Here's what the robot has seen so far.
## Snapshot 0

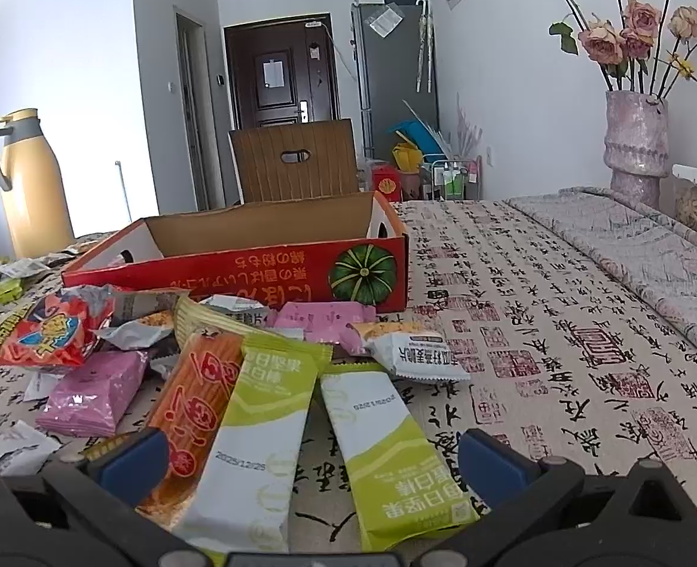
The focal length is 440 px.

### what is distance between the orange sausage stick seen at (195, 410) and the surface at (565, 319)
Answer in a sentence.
The orange sausage stick seen at (195, 410) and the surface at (565, 319) sit about 31.0 cm from each other.

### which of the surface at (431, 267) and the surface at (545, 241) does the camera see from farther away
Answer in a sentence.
Between the surface at (431, 267) and the surface at (545, 241), the greater distance from the camera belongs to the surface at (545, 241).

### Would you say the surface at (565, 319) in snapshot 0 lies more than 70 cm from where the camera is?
no

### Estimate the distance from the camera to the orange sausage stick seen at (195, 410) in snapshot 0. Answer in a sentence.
The camera sees the orange sausage stick seen at (195, 410) in snapshot 0 at a depth of 22.5 cm.

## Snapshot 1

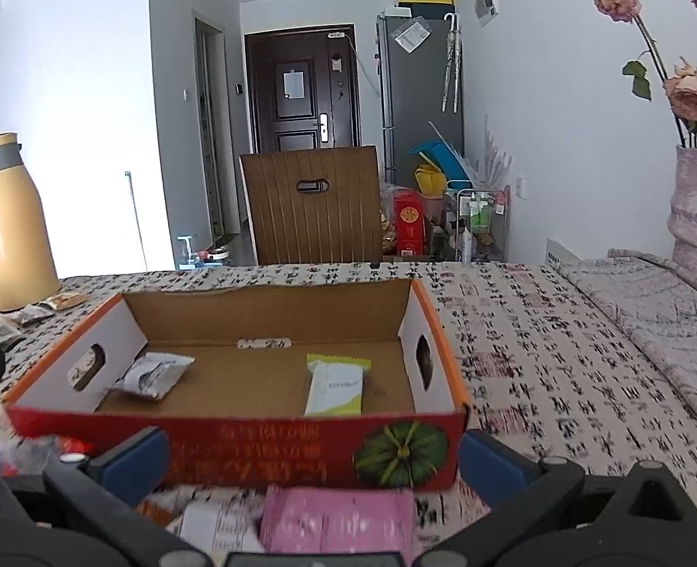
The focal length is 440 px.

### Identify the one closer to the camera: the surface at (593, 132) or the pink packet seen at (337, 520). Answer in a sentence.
Of the surface at (593, 132) and the pink packet seen at (337, 520), the one in front from the camera's view is the pink packet seen at (337, 520).

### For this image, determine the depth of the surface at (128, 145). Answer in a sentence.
The depth at the surface at (128, 145) is 257.0 cm.

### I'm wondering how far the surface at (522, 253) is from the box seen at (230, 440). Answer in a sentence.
Measured point to point, the box seen at (230, 440) and the surface at (522, 253) are 183.6 cm apart.

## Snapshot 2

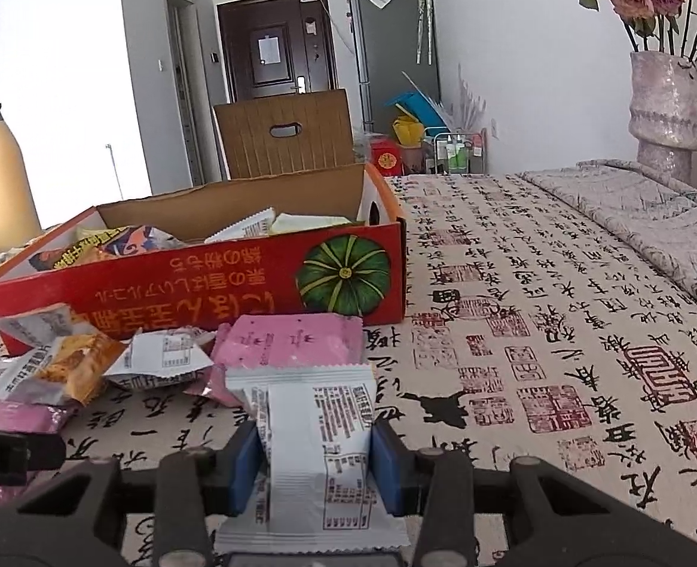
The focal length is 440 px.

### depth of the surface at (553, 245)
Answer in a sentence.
The estimated depth of the surface at (553, 245) from the camera is 40.8 cm.

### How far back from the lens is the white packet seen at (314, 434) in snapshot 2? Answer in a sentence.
The image puts the white packet seen at (314, 434) in snapshot 2 at a depth of 11.7 cm.

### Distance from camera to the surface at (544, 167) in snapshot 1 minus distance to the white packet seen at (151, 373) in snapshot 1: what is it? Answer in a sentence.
Compared with the white packet seen at (151, 373) in snapshot 1, the surface at (544, 167) in snapshot 1 is farther from the lens by 117.4 cm.

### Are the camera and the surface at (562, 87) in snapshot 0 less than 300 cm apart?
yes

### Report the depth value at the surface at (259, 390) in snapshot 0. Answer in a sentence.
The image puts the surface at (259, 390) in snapshot 0 at a depth of 23.3 cm.

